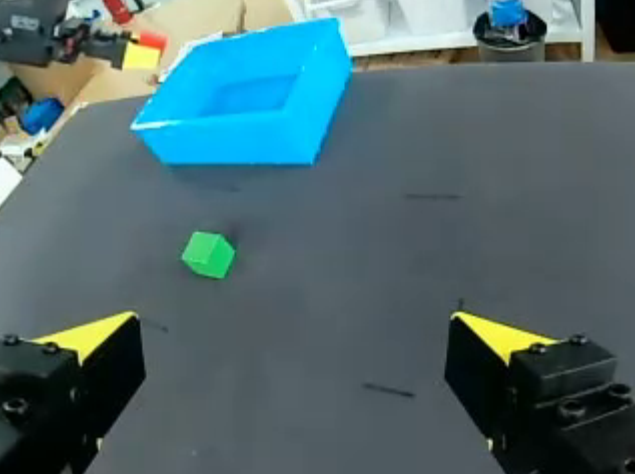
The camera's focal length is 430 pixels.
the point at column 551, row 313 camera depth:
0.248 m
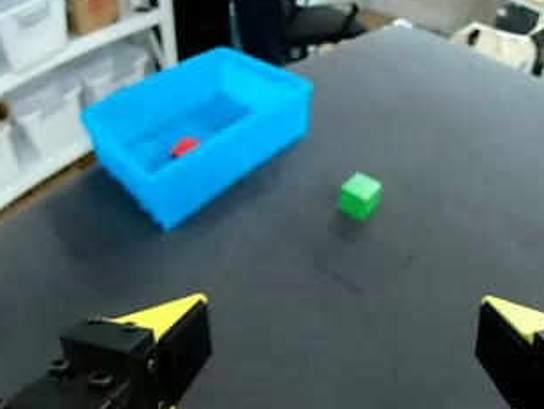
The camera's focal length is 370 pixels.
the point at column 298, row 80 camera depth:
0.417 m
